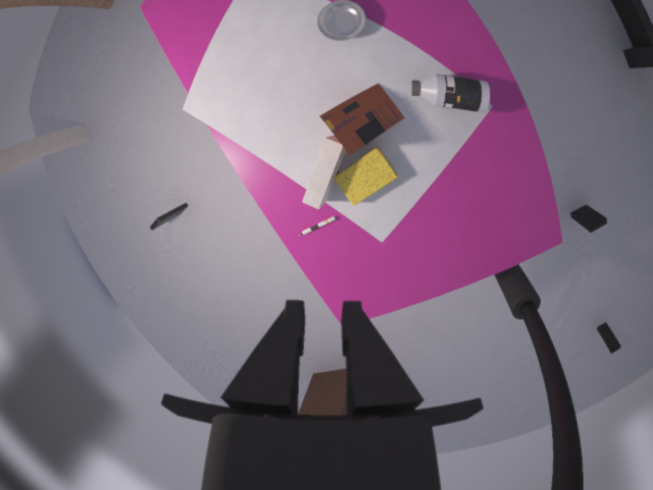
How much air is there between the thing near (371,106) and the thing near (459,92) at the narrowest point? 4 cm.
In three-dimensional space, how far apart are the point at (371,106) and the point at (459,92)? 16 cm.
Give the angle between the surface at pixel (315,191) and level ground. 0°.
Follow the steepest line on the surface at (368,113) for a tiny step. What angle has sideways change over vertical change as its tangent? 50°.
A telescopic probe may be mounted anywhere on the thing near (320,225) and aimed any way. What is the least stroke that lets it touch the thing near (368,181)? 6 cm.
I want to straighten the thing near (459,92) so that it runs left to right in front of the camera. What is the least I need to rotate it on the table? 1°.
